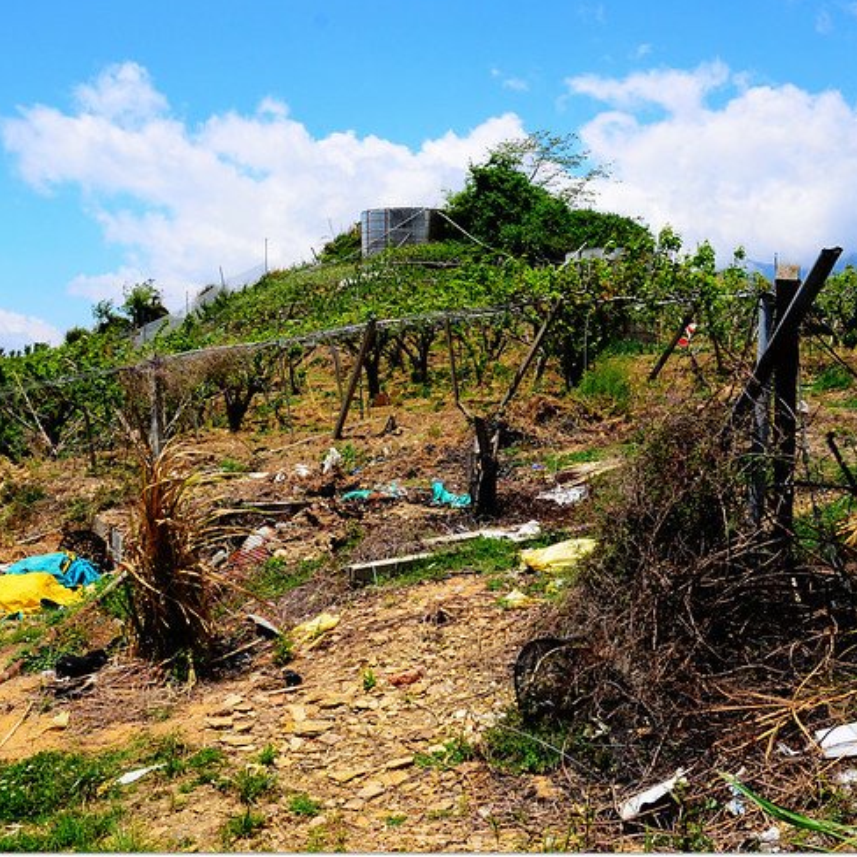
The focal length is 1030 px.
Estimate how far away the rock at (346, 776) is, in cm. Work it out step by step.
Edges: (328, 776), (369, 771)
Real size ≈ 16.6 cm
Size in the image = √((369 − 328)² + (776 − 771)²) = 41 px
Distance = focal length × real size / size in the image = 1030 × 16.6 / 41 = 417.0 cm
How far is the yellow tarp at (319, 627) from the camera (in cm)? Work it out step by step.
Edges: (291, 640), (341, 615)
Real size ≈ 32.3 cm
Size in the image = √((341 − 291)² + (640 − 615)²) = 56 px
Distance = focal length × real size / size in the image = 1030 × 32.3 / 56 = 594.1 cm
